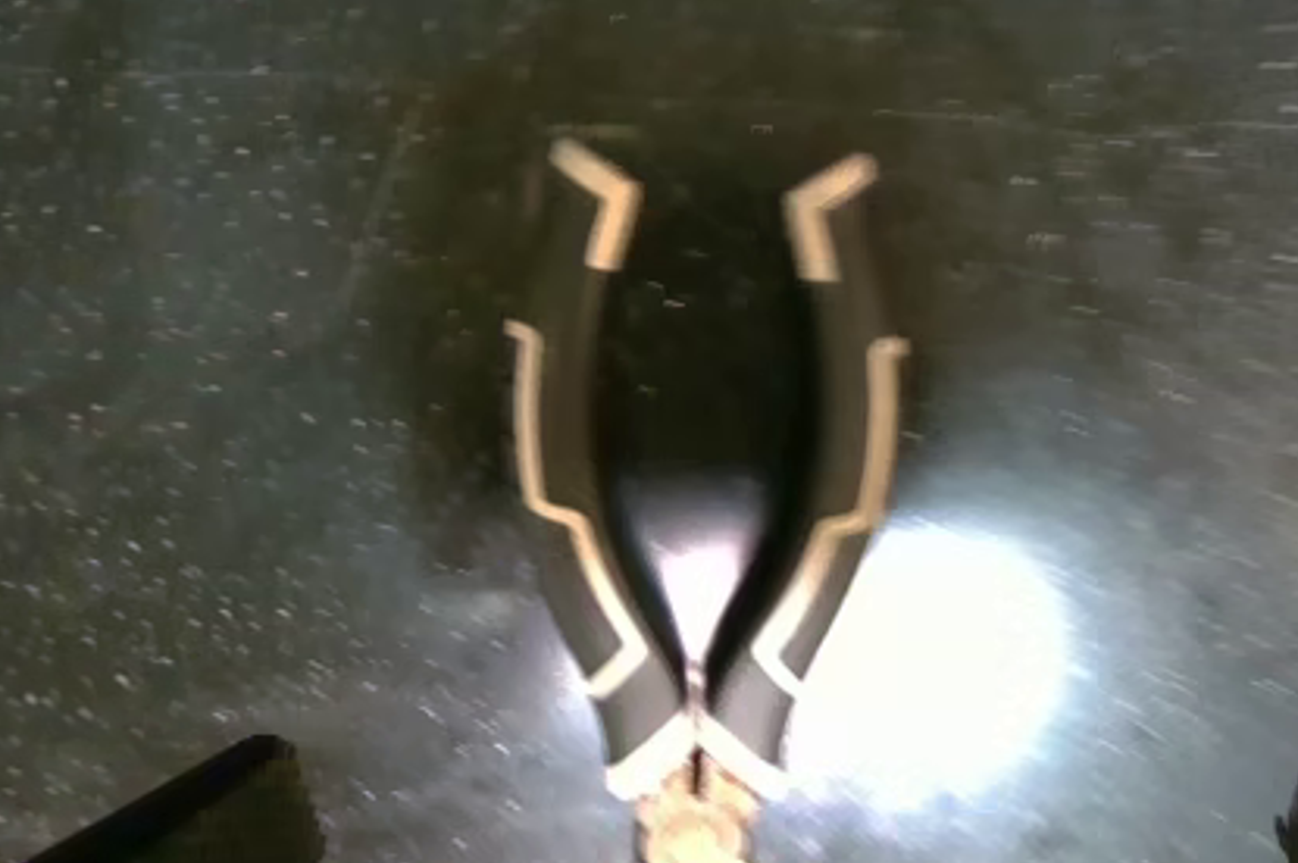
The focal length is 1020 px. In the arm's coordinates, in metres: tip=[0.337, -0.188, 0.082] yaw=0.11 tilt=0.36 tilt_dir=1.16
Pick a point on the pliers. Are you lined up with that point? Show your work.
Pliers: at (689, 723)
Spot straight below the gripper: (732, 595)
Offset right in the picture ≈ -0.007 m
Offset up in the picture ≈ -0.018 m
Picture right, in the arm's axes = (cos(yaw), sin(yaw)) = (cos(0.11), sin(0.11)) = (0.994, 0.110)
Picture up, in the arm's axes = (-sin(yaw), cos(yaw)) = (-0.110, 0.994)
Move = offset right · picture right + offset up · picture up = -0.007 · (0.994, 0.110) + (-0.018) · (-0.110, 0.994) = (-0.005, -0.019) m
Goal = tip + move = (0.337, -0.188) + (-0.005, -0.019) = (0.332, -0.207) m
Length of the move = √((-0.005)² + (-0.019)²) = 0.01965 m
Lined up (within 0.02 m)? 0.01965 < 0.02, so yes
